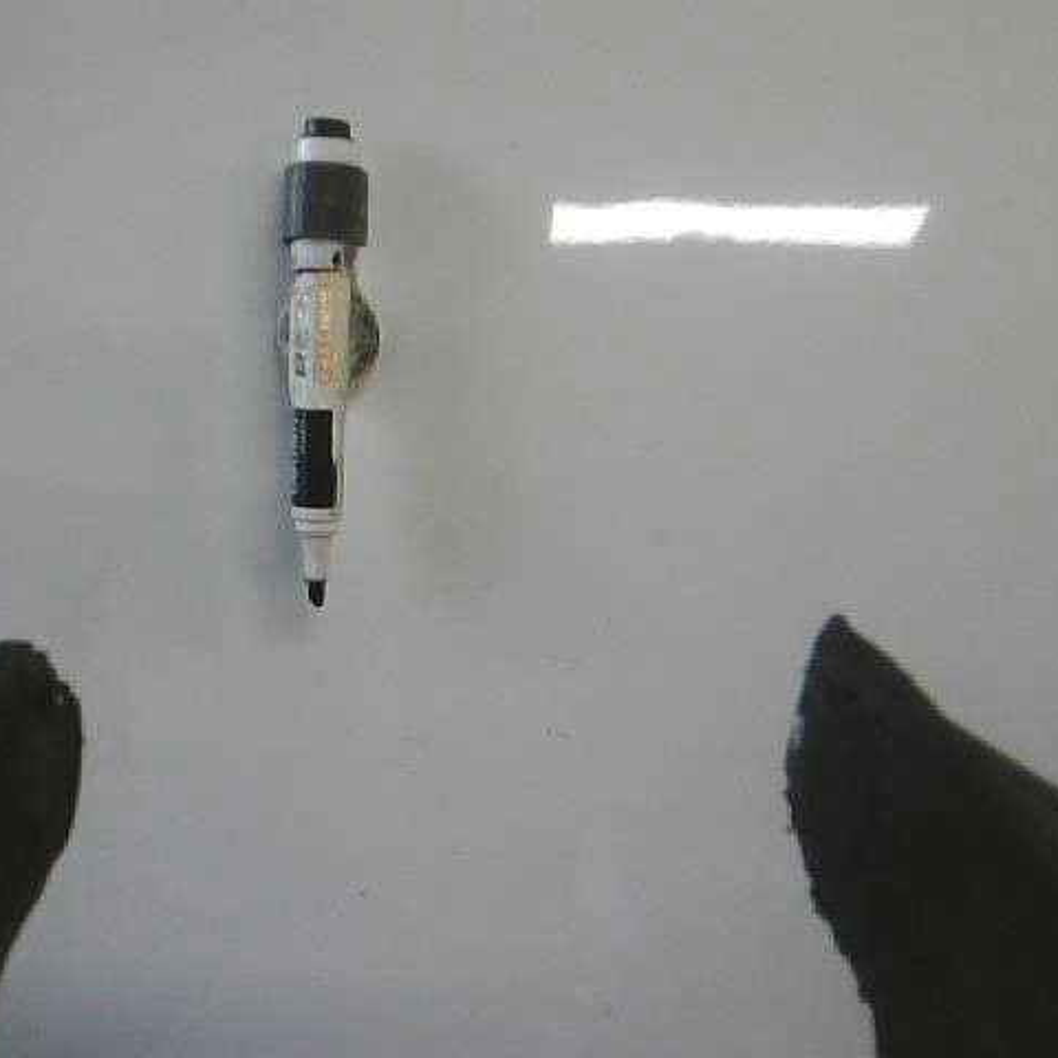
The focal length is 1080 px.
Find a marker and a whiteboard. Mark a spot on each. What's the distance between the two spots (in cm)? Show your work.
Marker: at (320, 375), depth: about 30.5 cm
Whiteboard: at (653, 510), depth: about 33.2 cm
Difference across the image: about 10.7 cm
Depth difference = 33.2 - 30.5 = 2.7 cm
Distance = sqrt(difference across the image^2 + depth difference^2) = sqrt(10.7^2 + 2.7^2) = 11.0 cm
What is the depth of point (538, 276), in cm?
32.1
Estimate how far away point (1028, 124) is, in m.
0.307
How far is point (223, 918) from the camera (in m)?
0.364
